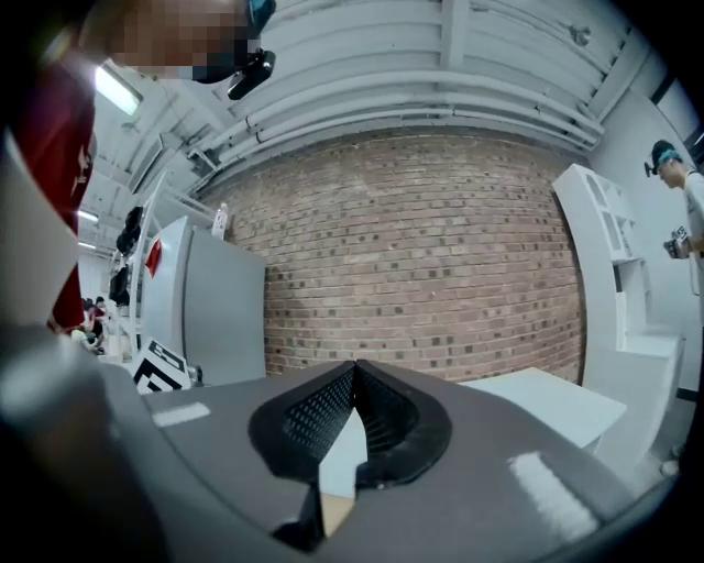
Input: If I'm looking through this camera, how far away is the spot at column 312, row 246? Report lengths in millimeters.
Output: The camera is 999mm from the spot at column 312, row 246.
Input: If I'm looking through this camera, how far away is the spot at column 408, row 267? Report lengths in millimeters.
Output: The camera is 858mm from the spot at column 408, row 267.
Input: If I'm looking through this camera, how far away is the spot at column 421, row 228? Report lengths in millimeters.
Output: The camera is 876mm from the spot at column 421, row 228.
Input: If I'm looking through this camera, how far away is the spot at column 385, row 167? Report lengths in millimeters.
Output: The camera is 985mm from the spot at column 385, row 167.
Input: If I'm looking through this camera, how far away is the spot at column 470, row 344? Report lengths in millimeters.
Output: The camera is 726mm from the spot at column 470, row 344.
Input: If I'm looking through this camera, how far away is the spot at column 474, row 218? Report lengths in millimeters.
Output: The camera is 817mm from the spot at column 474, row 218.
